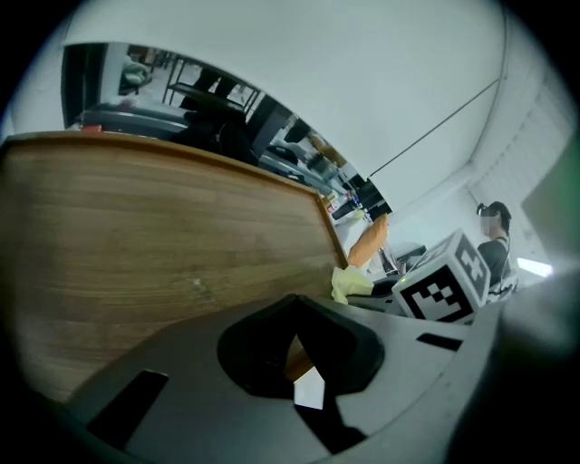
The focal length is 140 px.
Please give distance of the point at (x=329, y=139) from the cloth at pixel (x=349, y=285). In cm, please. -> 65.4 cm.
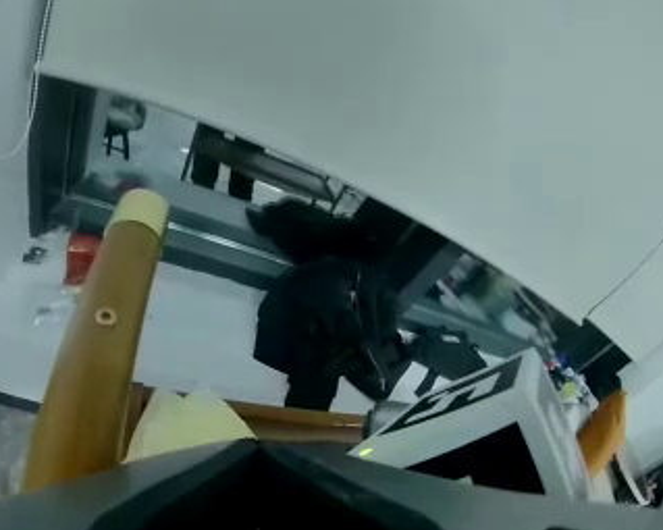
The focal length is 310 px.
Please give distance of the point at (x=32, y=250) from the point at (x=412, y=202). In cm, please. -> 76.1 cm.
